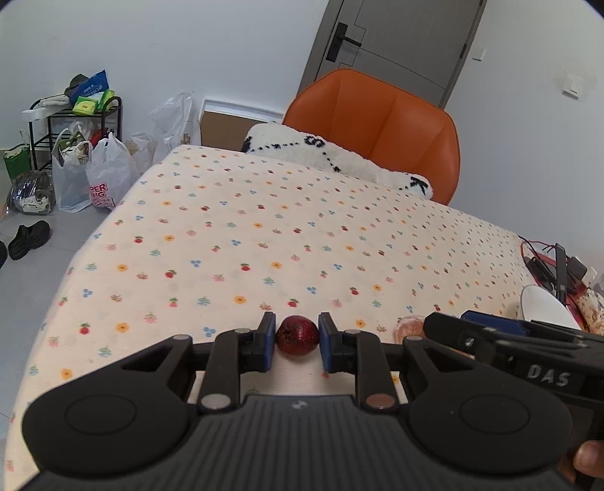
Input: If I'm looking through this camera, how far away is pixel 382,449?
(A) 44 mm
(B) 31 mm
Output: A
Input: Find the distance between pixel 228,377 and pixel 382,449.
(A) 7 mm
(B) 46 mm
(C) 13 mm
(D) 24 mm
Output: B
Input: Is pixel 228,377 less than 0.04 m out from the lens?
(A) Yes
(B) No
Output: B
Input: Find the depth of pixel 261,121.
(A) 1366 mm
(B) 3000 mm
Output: A
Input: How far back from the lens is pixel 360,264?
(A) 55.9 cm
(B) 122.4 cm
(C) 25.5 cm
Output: C
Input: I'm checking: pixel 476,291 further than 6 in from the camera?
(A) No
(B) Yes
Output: B
